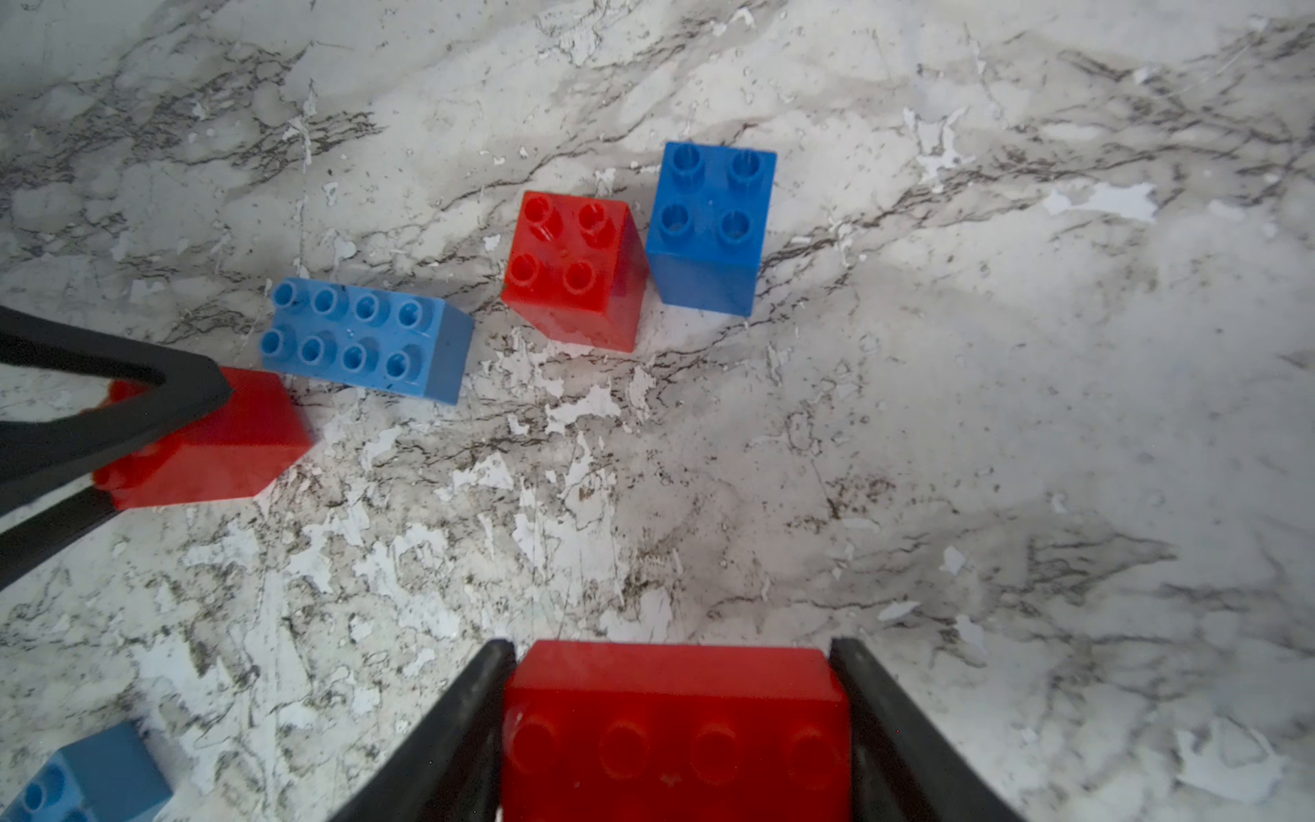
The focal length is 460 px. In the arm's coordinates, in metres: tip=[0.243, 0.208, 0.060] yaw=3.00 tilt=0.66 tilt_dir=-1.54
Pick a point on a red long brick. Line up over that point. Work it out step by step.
Red long brick: at (676, 720)
Where the gripper would land: (663, 672)
Error right in the picture ~ 0.006 m
Error up in the picture ~ 0.004 m
Picture right, in the arm's axes = (cos(yaw), sin(yaw)) = (cos(3.00), sin(3.00)) = (-0.990, 0.141)
Picture up, in the arm's axes = (-sin(yaw), cos(yaw)) = (-0.141, -0.990)
Move = error right * picture right + error up * picture up = 0.006 * (-0.990, 0.141) + 0.004 * (-0.141, -0.990) = (-0.007, -0.003) m
New position = tip + move = (0.243, 0.208) + (-0.007, -0.003) = (0.236, 0.205) m
Length of the move = sqrt((-0.007)**2 + (-0.003)**2) = 0.008 m
Lined up to begin with (within 0.02 m)? 0.008 < 0.02, so yes
